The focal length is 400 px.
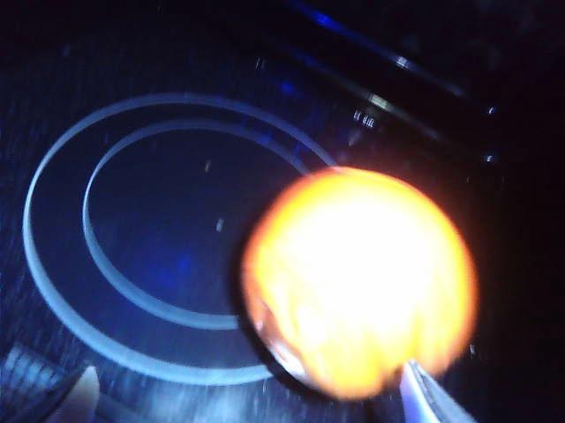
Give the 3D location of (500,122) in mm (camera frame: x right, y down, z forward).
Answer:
(143, -60, 272)

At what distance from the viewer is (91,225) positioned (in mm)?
165

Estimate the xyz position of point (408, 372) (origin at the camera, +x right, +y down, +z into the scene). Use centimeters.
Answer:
(2.7, 3.6, 9.1)

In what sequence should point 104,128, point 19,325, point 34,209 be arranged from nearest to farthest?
point 19,325, point 34,209, point 104,128

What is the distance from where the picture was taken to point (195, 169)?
197 mm

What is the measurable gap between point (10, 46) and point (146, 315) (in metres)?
0.161

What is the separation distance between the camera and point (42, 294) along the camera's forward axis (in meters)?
0.144

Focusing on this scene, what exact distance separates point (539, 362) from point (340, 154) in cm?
13.8

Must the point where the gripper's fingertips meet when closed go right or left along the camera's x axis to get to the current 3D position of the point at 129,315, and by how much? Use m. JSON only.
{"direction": "left", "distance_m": 0.050}

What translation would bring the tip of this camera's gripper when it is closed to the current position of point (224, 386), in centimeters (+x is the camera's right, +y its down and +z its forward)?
(-1.4, 2.7, 5.0)

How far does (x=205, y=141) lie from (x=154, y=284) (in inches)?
3.30

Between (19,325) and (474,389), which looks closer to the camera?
(19,325)

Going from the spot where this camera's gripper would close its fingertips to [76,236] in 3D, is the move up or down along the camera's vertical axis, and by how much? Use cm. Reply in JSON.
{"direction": "up", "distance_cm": 2.7}

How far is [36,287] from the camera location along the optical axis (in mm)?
145

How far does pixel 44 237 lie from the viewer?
156 millimetres

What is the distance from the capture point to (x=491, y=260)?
21.8cm

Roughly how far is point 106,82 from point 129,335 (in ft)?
0.449

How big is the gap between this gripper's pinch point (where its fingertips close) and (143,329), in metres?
0.068

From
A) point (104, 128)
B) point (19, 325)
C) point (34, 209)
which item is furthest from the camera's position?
point (104, 128)

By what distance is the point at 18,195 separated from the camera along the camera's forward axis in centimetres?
16.1

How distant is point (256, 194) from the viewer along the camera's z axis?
0.200 metres

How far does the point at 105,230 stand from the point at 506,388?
0.586ft

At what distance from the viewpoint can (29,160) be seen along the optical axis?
0.172 metres

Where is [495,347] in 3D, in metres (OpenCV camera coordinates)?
(0.094, 0.062, 0.183)

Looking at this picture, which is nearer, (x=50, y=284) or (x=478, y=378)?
(x=50, y=284)

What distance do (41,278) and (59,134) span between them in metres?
0.072

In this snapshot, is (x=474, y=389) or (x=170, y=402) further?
(x=474, y=389)
